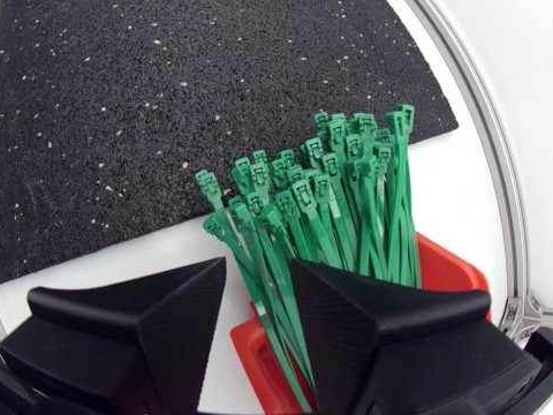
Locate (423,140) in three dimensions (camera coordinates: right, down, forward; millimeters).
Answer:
(167, -74, 256)

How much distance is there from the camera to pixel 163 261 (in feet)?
0.611

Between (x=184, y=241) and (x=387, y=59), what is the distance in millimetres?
293

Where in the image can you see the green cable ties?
(336, 197)

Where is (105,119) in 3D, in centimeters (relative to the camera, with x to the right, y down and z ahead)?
(-14.1, -7.2, 17.4)

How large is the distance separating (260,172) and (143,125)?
0.120 meters

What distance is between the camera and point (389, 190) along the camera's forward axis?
0.140 metres

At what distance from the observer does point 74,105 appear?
0.166 metres

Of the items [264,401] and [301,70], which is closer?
[264,401]

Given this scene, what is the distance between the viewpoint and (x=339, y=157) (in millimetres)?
131

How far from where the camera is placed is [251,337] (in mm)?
135

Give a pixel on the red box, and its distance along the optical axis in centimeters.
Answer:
(446, 271), 14.2 centimeters

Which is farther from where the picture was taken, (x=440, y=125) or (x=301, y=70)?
(x=440, y=125)

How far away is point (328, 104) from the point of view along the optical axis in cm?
22.6

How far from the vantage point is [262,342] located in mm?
138

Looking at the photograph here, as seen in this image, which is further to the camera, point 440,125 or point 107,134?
point 440,125

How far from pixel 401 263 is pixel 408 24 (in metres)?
0.371

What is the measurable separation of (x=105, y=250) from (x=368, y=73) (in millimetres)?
303

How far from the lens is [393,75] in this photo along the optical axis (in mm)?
254
